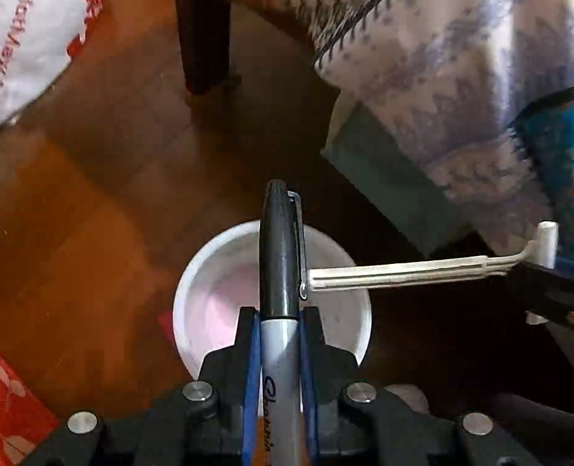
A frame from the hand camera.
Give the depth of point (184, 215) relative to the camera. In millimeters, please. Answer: 539
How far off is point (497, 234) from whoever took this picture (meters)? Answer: 0.256
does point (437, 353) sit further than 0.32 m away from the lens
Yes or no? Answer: Yes.
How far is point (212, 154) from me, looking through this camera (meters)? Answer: 0.567
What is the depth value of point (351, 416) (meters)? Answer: 0.075
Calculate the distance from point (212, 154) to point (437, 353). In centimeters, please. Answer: 47.7
